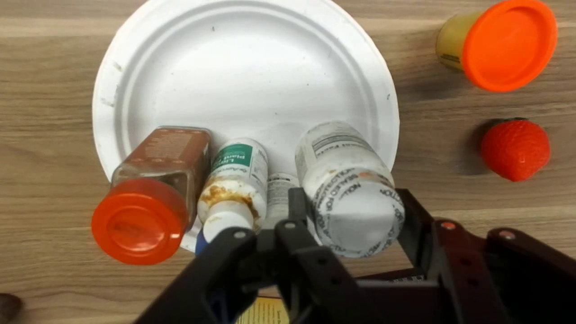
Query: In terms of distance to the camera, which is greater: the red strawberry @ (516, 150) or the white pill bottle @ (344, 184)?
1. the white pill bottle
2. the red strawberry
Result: 2. the red strawberry
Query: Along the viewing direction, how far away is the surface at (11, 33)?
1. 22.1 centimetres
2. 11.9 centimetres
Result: 1. 22.1 centimetres
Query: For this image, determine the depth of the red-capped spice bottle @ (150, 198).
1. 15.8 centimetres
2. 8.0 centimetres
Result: 1. 15.8 centimetres
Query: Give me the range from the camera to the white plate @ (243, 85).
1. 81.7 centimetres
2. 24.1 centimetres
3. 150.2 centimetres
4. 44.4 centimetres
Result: 2. 24.1 centimetres
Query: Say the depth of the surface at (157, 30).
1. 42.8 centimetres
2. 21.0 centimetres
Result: 2. 21.0 centimetres
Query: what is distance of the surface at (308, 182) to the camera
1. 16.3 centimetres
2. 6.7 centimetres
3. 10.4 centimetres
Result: 1. 16.3 centimetres
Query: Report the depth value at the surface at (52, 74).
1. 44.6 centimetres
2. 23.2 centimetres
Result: 2. 23.2 centimetres
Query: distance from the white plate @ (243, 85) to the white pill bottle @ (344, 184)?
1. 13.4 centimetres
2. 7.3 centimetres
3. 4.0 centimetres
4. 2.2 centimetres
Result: 1. 13.4 centimetres
